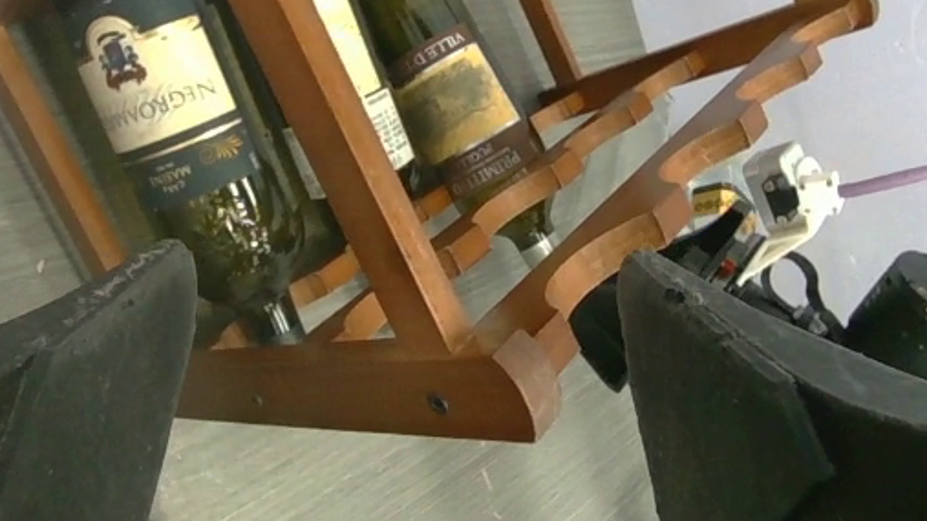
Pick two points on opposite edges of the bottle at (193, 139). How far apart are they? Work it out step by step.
True span ≈ 7.0 cm
Edge pixels: (123, 167), (258, 114)
Apparent span = sqrt((258 - 123)^2 + (167 - 114)^2) = 145 px
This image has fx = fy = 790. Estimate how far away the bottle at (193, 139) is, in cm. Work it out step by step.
Distance = focal length * true span / apparent span = 790 * 7.0 / 145 = 38.1 cm
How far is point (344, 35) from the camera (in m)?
0.442
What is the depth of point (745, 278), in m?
0.422
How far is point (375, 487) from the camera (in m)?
0.497
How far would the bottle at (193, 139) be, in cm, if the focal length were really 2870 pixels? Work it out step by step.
Distance = focal length * true span / apparent span = 2870 * 7.0 / 145 = 138.6 cm
